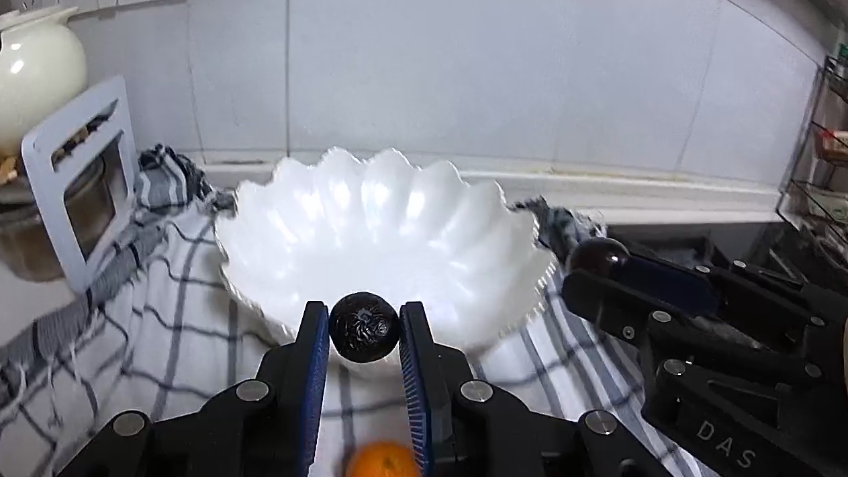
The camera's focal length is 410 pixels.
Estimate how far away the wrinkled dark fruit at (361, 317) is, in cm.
12.5
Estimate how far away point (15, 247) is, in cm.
31.1
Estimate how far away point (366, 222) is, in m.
0.45
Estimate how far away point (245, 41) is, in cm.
40.9
